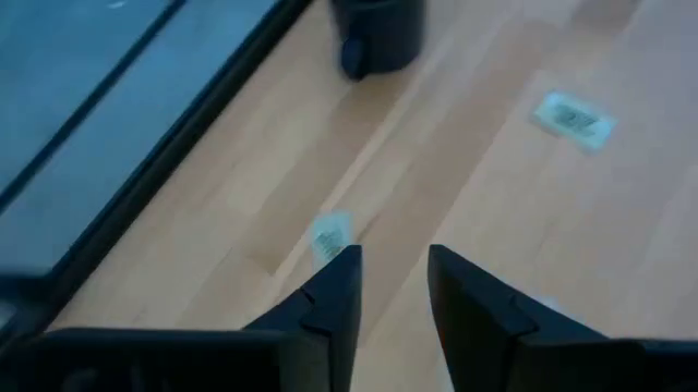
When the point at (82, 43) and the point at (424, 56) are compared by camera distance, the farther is the point at (82, 43).
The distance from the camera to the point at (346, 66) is 0.325 meters.
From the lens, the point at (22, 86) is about 1.229 meters away.
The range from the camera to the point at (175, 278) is 0.305 meters.
